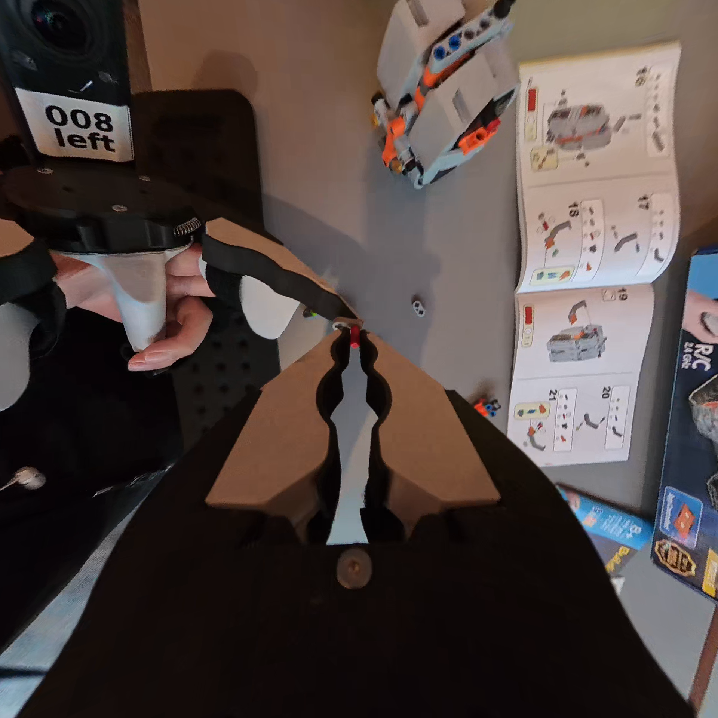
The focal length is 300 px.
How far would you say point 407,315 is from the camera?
11.35 inches

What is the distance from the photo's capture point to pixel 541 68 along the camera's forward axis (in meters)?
0.241

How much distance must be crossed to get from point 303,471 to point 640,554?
1.570 feet

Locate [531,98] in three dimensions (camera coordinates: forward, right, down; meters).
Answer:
(0.245, 0.141, -0.213)

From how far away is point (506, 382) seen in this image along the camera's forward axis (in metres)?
0.302

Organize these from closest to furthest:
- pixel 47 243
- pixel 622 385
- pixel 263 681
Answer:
pixel 263 681 → pixel 47 243 → pixel 622 385

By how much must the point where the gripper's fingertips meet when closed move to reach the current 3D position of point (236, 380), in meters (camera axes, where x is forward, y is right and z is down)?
(0.129, -0.113, 0.033)

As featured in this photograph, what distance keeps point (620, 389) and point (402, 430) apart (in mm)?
333

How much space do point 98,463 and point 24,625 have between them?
0.133 metres

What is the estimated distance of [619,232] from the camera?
0.251 metres

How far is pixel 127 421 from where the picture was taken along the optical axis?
1.011ft

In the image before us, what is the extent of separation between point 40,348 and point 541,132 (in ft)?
1.200

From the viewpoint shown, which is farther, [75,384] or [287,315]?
[75,384]

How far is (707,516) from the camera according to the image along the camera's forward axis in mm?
272

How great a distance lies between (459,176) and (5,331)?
12.00 inches

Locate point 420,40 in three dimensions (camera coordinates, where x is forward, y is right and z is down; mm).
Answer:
(145, 30, -154)

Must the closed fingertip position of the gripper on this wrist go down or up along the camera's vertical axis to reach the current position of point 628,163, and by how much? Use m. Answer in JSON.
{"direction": "up", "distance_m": 0.149}

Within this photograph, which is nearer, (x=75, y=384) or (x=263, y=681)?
(x=263, y=681)

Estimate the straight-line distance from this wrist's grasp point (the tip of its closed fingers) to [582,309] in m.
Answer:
0.243

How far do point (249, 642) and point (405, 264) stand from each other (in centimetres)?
27.4

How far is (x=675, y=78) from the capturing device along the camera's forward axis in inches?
9.52

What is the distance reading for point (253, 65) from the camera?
0.243 m

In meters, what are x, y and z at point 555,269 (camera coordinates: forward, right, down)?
(0.261, 0.171, -0.077)

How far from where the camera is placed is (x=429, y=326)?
0.290 m

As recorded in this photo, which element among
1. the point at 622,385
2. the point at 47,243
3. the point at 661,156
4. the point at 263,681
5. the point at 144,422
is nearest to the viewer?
the point at 263,681

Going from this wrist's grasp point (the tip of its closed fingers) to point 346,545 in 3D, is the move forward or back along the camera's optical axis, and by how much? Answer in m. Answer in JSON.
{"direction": "back", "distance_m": 0.100}

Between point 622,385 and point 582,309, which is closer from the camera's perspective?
point 582,309
